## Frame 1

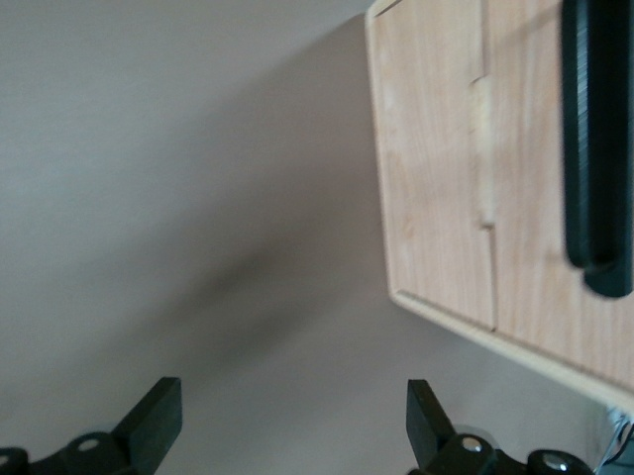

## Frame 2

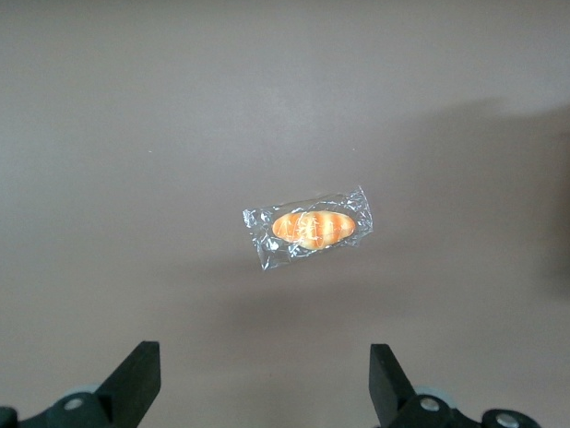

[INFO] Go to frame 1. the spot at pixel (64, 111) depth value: 33.5 cm
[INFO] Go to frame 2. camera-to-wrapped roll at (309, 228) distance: 58.5 cm
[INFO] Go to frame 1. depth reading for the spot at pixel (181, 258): 38.7 cm
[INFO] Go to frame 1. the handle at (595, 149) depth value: 22.1 cm
